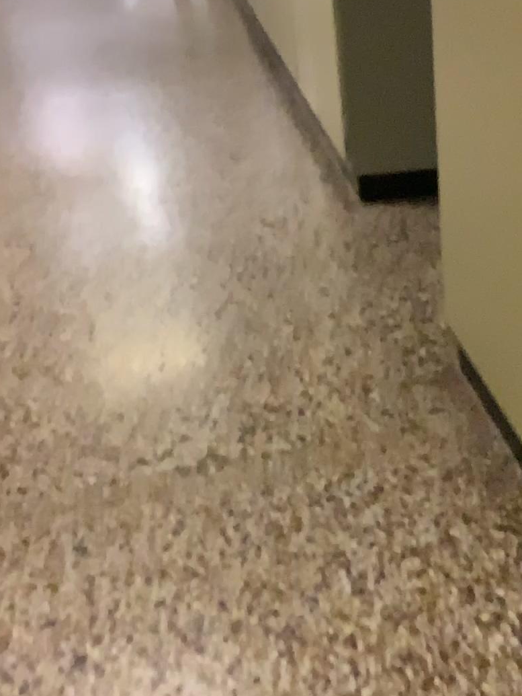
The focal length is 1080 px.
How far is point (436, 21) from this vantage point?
6.79 ft

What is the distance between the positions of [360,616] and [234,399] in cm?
89

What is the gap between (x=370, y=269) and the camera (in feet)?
11.2

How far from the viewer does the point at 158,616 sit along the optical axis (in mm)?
2074

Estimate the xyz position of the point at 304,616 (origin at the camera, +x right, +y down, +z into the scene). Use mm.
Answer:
(82, 496, 2016)

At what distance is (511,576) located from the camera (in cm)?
204

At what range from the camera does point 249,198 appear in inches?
162

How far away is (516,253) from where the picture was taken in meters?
2.03

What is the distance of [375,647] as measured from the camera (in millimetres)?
1924

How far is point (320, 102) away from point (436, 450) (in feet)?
6.78

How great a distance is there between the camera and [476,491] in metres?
2.30

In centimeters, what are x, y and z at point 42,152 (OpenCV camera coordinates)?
(-99, -88, 495)

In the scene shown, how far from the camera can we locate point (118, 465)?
2.57 m

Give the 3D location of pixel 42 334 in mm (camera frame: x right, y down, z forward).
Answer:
(-646, -41, 3262)

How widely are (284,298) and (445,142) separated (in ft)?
3.85
